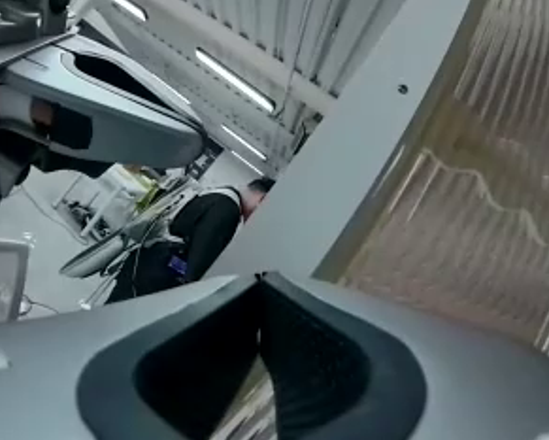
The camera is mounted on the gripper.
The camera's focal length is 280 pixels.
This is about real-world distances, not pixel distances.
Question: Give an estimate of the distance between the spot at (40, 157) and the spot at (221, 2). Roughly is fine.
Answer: 3.0 metres

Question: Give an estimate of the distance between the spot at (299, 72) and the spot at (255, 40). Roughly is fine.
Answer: 0.6 metres

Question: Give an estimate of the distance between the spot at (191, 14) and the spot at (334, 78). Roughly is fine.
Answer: 1.8 metres

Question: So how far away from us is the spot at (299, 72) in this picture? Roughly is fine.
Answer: 2.7 metres

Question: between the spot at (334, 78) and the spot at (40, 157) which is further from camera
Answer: The spot at (334, 78)

